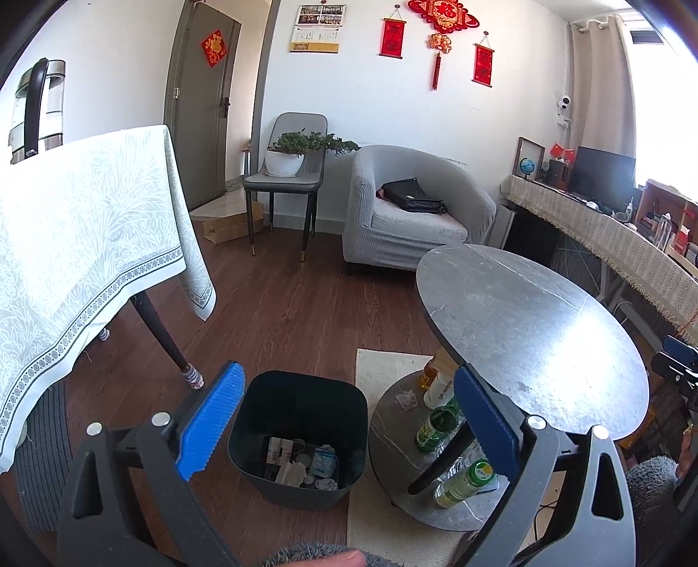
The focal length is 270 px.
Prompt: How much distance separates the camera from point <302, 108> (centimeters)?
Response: 142.5

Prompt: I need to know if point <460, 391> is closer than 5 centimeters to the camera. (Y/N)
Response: N

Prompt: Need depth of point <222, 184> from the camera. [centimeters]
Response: 248.8

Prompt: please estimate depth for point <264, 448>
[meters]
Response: 0.552

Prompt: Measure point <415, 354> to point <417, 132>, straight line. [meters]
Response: 1.358

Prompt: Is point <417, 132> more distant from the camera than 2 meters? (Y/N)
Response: N

